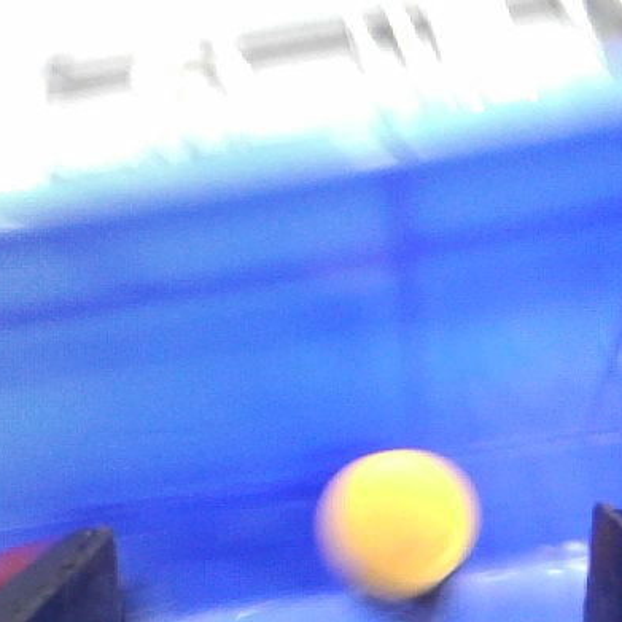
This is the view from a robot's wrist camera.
Question: What is the projected distance from the fingertips to the yellow button @ (400, 513) along the approach direction in inches? Number only.
Answer: 4.7

Question: Relative to my fingertips, how far to the side is the yellow button @ (400, 513) in inches?
Answer: 0.6 right

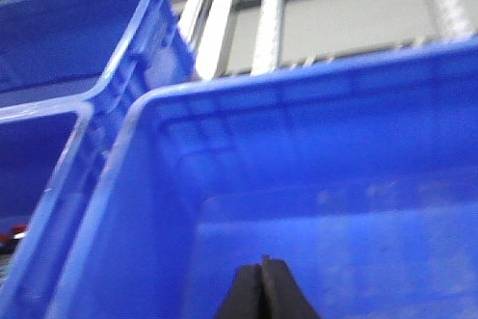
Question: What is the projected distance from the fingertips to the blue box @ (401, 174) along the approach direction in inches? Number only.
Answer: 15.1

Question: Relative to my fingertips, how far to the side is the blue box @ (401, 174) in inches?
Answer: 6.1 right

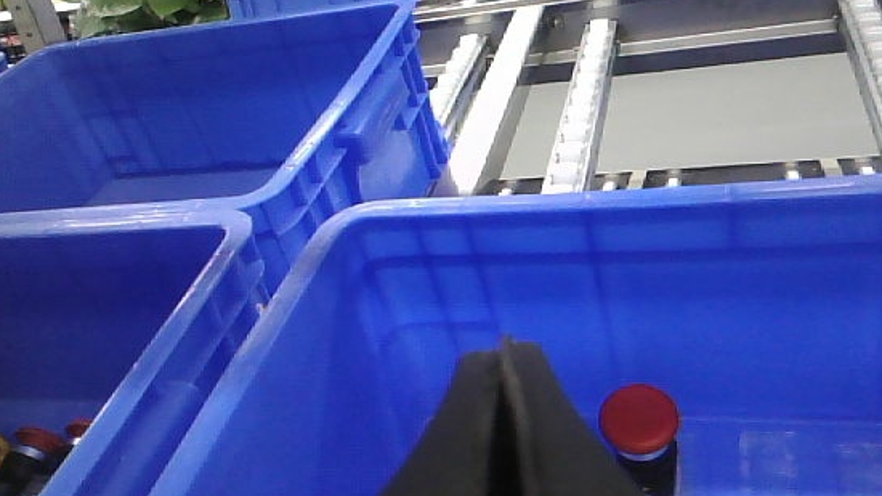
Question: What is the projected distance from the fingertips to the red button @ (639, 419) along the approach direction in inches? Number only.
Answer: 8.9

Question: Relative to my fingertips, how far to the side is the red button @ (639, 419) in inches?
Answer: 2.8 right

